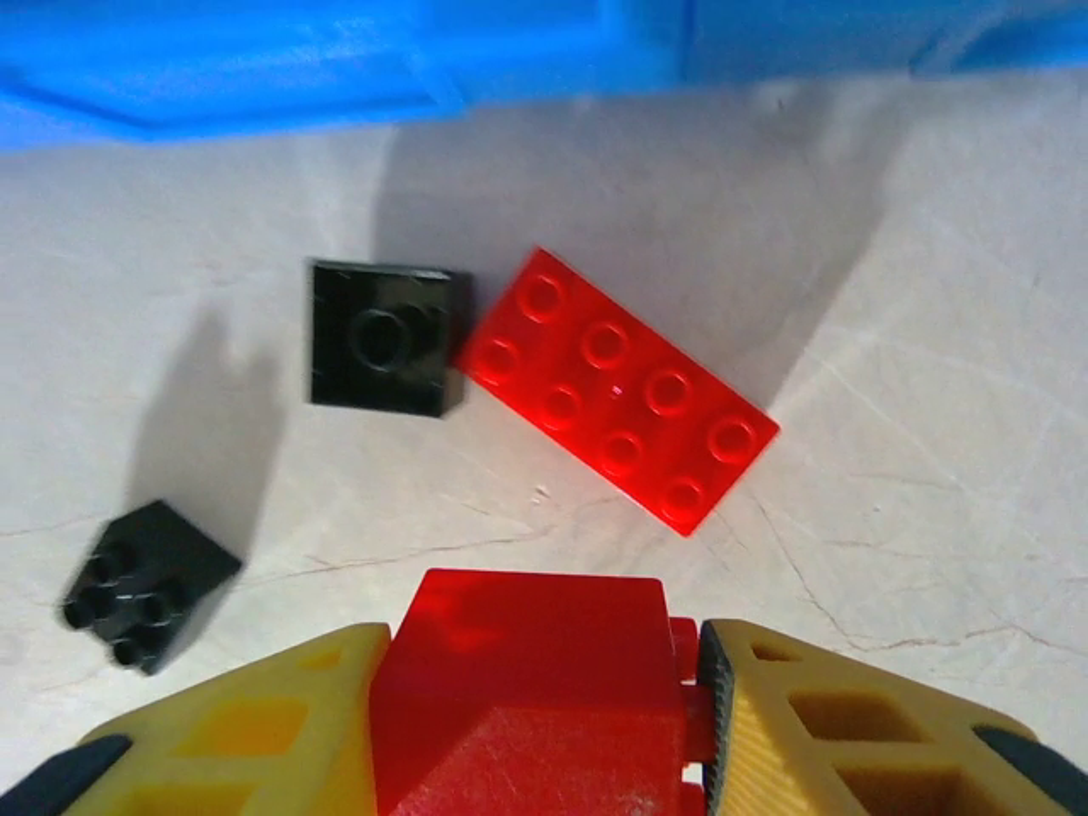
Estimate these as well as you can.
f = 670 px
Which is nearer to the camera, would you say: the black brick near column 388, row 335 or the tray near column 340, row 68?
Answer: The tray, it seems.
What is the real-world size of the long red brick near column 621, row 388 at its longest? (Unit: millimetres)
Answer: It's 62 millimetres long.
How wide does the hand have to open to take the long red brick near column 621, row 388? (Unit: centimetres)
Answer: Best guess: 3.0 centimetres.
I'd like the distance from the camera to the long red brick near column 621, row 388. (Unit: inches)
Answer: I'd estimate 5.5 inches.
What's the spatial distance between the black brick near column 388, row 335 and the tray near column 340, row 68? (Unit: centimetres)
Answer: About 5.3 centimetres.
